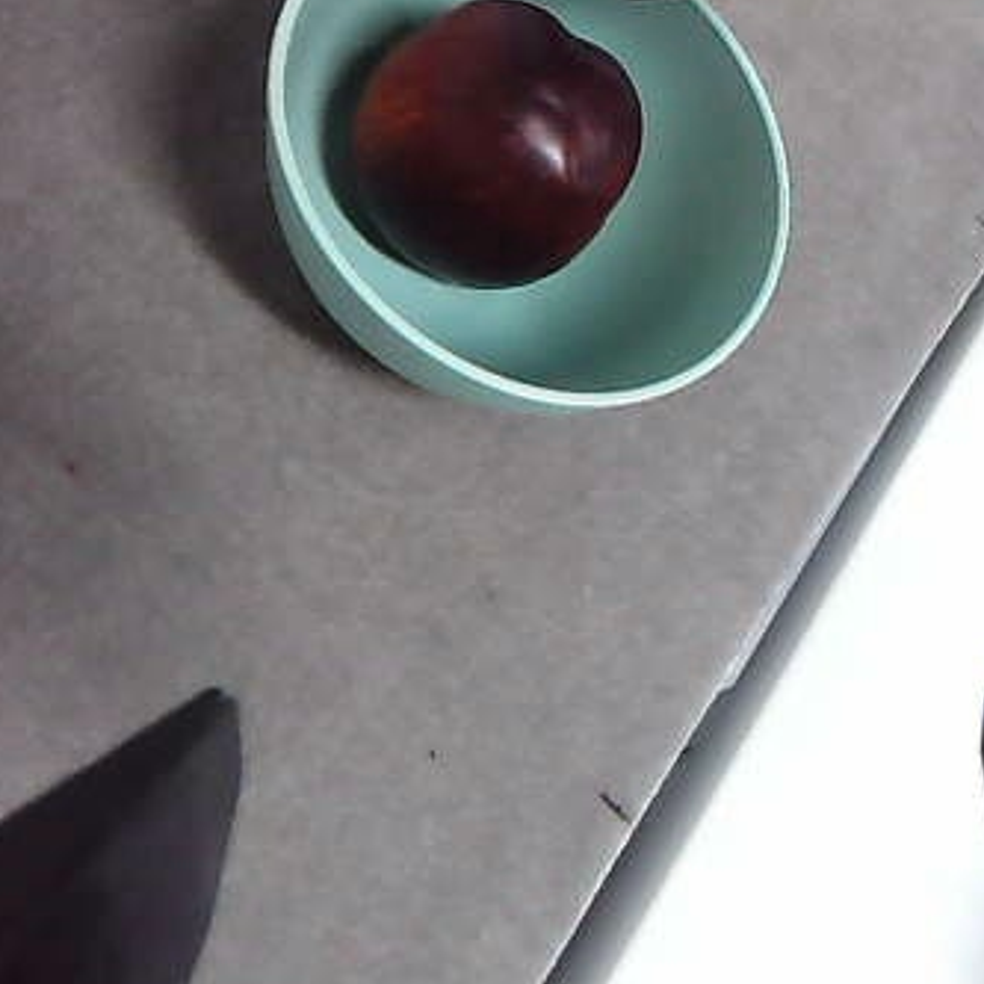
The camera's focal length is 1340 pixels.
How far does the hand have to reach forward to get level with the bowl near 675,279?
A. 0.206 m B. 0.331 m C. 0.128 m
A.
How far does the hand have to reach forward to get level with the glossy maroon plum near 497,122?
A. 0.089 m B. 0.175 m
B.
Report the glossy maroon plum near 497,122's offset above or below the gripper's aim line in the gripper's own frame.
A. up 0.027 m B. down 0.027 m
A.
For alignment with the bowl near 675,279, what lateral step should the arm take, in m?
right 0.013 m
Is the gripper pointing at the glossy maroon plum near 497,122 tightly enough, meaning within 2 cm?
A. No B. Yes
A.
